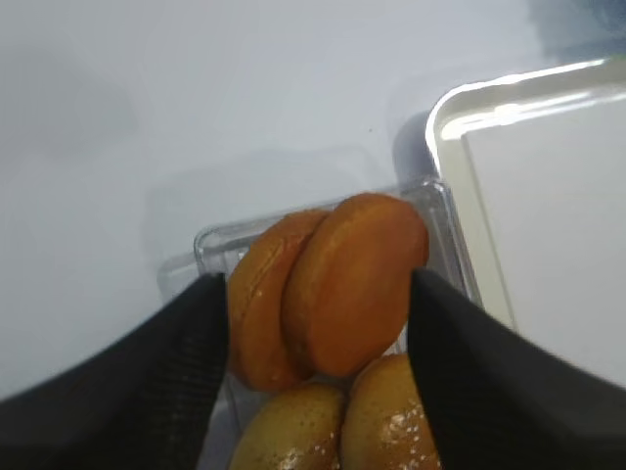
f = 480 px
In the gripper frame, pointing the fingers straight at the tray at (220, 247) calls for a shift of 55 mm to the left and 54 mm down.
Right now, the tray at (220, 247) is 175 mm from the gripper tips.
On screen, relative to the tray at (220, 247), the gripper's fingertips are lower.
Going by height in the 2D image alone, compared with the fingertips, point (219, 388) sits lower.
